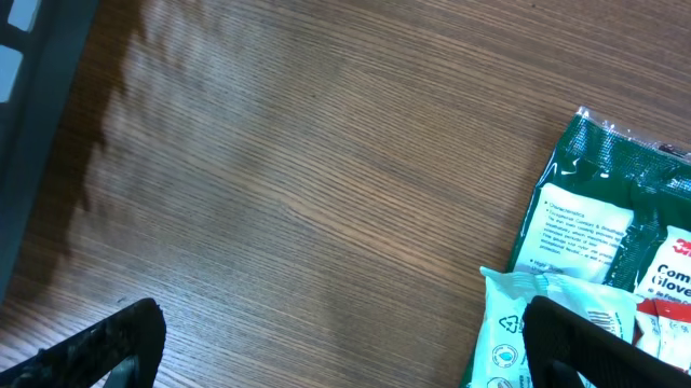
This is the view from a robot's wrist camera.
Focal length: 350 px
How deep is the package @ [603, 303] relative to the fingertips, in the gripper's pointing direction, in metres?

0.070 m

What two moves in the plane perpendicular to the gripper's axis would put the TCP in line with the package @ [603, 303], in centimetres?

13.7 cm to the right and 6.1 cm down

